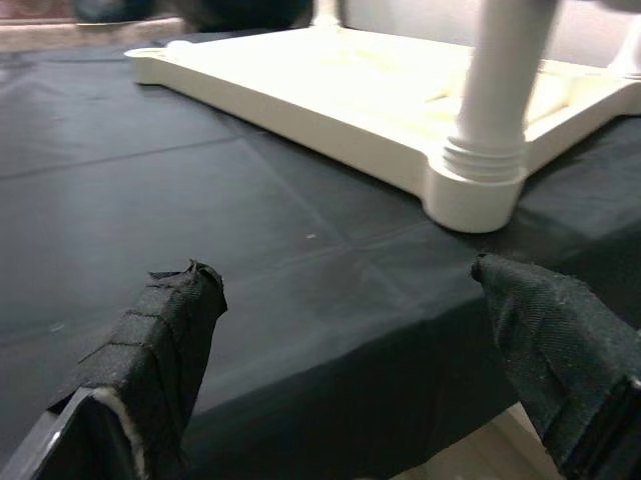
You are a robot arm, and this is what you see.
farther object (the spot at (417, 193) | the spot at (505, 123)): The spot at (417, 193).
the spot at (433, 221) depth: 250 millimetres.
the spot at (314, 379) distance to camera: 164 millimetres.
depth of the spot at (572, 246): 227 millimetres.
nearer of the spot at (598, 195) and the spot at (291, 286): The spot at (291, 286).
